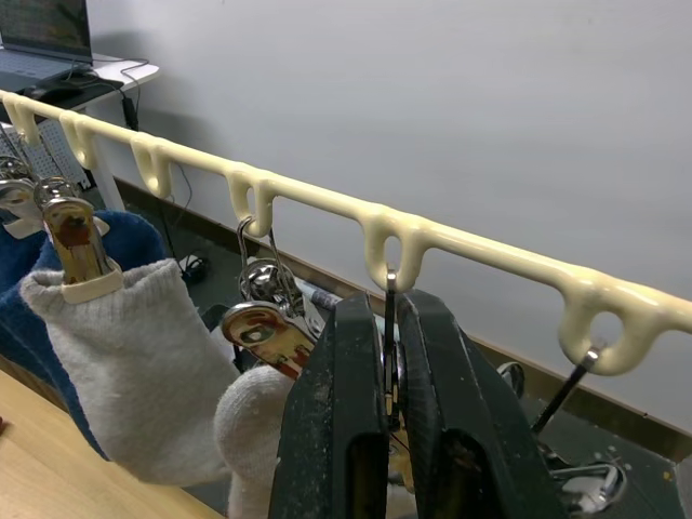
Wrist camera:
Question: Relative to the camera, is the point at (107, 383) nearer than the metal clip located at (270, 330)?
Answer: no

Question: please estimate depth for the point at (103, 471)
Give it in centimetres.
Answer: That's 30.1 cm.

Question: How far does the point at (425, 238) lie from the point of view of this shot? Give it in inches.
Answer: It's roughly 3.9 in from the lens.

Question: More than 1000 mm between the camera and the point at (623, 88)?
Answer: no

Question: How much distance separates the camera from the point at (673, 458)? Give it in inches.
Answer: The point at (673, 458) sits about 37.5 in away.

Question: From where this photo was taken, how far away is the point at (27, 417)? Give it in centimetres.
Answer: Roughly 33.1 cm from the viewpoint.

